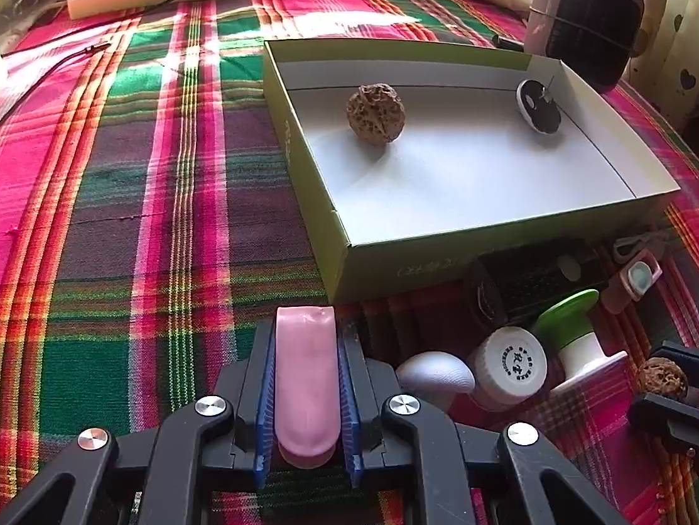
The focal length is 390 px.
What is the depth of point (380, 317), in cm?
13.8
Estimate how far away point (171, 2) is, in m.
0.337
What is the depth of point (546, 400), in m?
0.118
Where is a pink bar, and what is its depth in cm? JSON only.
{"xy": [308, 419], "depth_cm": 9.4}
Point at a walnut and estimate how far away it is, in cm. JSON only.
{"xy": [374, 112], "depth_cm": 18.1}
